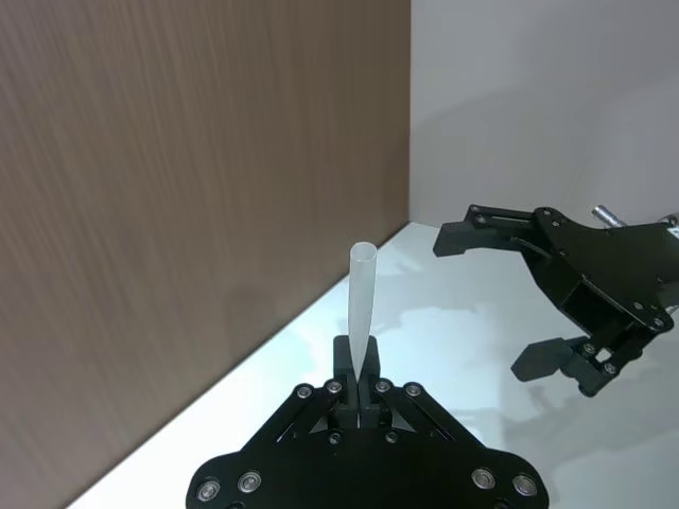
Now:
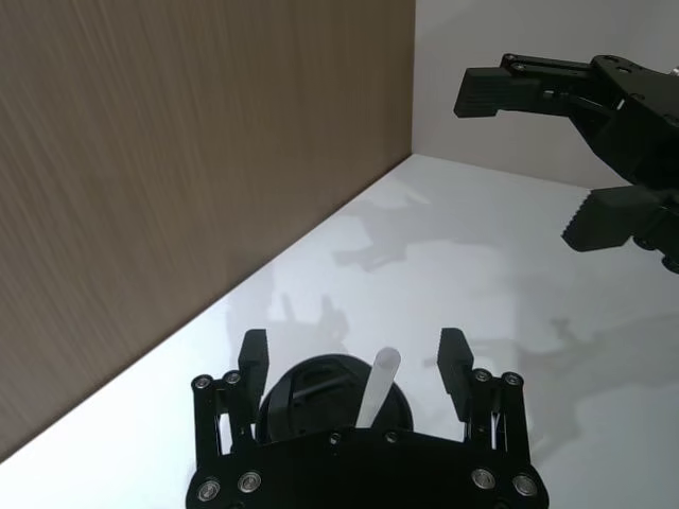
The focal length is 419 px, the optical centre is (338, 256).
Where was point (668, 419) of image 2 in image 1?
[632, 486]
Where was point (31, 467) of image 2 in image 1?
out of view
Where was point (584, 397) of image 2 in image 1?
[559, 463]
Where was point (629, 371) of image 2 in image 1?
[600, 440]
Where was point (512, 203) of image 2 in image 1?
[500, 273]
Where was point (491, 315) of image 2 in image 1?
[479, 384]
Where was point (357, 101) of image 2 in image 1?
[361, 183]
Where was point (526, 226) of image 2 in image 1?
[512, 297]
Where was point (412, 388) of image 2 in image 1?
hidden
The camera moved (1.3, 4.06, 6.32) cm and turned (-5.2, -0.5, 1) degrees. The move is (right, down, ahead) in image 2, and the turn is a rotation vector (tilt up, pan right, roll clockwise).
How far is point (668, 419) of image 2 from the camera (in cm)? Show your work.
Match in image 1: (632, 486)
Lens distortion: small
With the camera's turn undone = (632, 486) rotated by (5.2, 0.5, -1) degrees = (628, 435)
Parallax in x = 628 - 668 = -40 px
Pixels from centre = 628 - 338 = 290 px
Depth = (focal length * move right - pixels from centre * move ahead) / parallax = (419 * 1.3 - 290 * 6.32) / (-40) = (544.7 - 1832.8) / (-40) = -1288.1 / (-40) = 32.2 cm
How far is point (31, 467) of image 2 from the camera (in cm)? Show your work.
Match in image 1: out of view, so can't triangulate
Estimated depth ~ 32.7 cm
